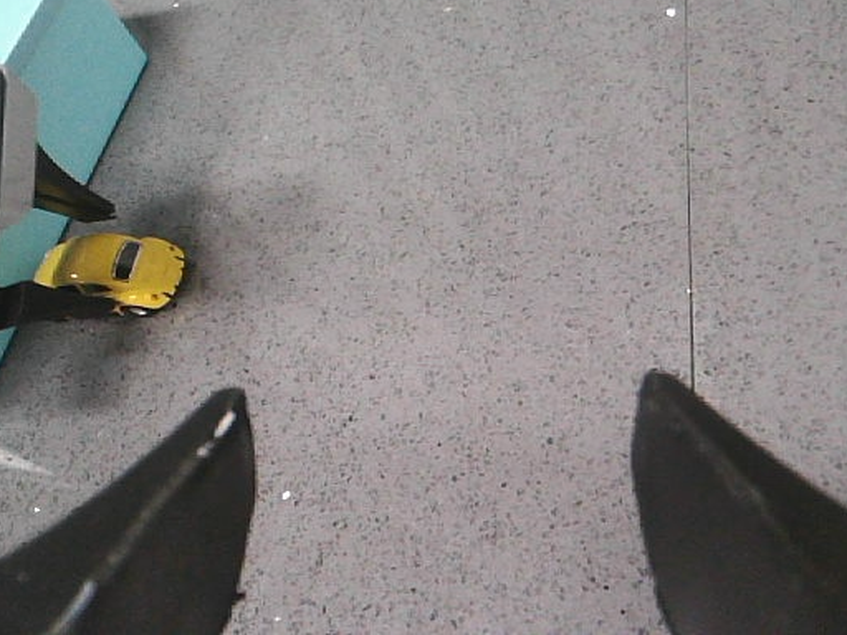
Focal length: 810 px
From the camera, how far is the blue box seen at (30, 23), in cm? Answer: About 52.8 centimetres from the camera.
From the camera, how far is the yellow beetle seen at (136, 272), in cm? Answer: About 47.1 centimetres from the camera.
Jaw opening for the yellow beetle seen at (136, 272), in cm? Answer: 3.7 centimetres wide.
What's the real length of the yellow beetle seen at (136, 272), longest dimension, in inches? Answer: 3.1 inches, roughly.
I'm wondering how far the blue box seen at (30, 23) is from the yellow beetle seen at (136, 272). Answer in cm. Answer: Best guess: 18.8 centimetres.
